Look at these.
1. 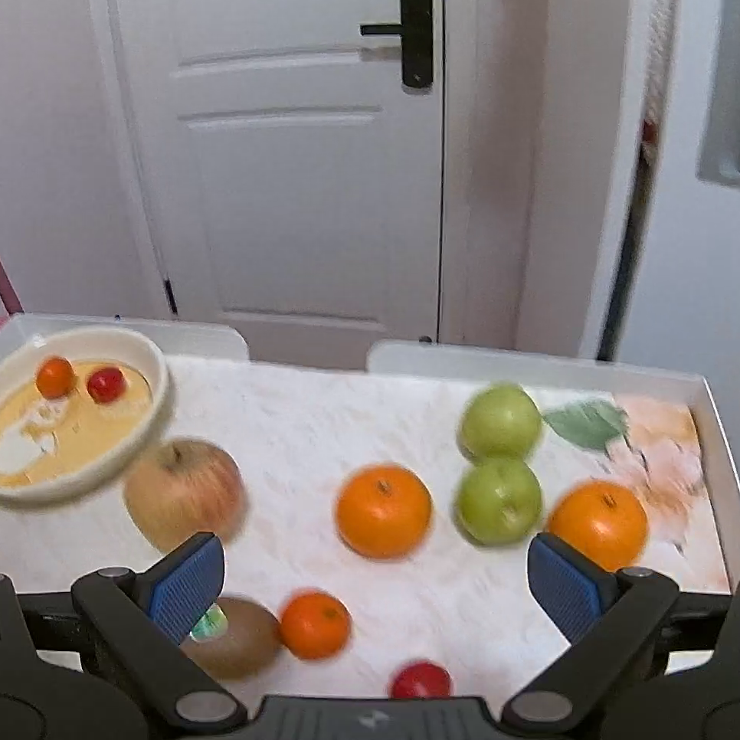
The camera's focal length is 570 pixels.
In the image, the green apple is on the right.
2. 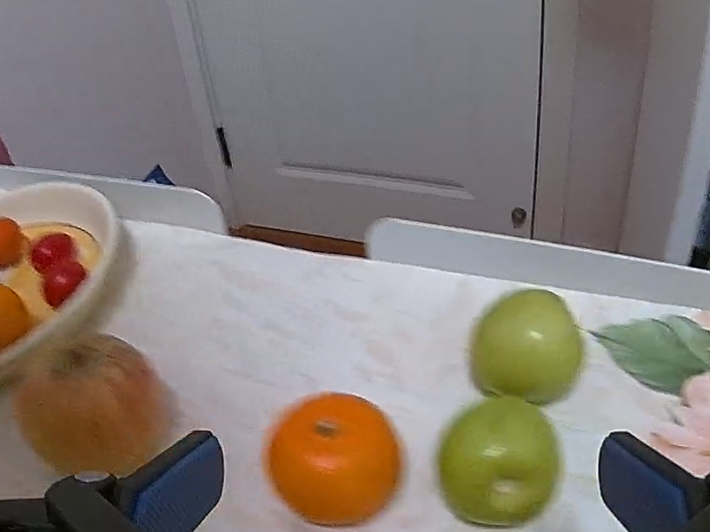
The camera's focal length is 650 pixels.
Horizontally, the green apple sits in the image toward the right.
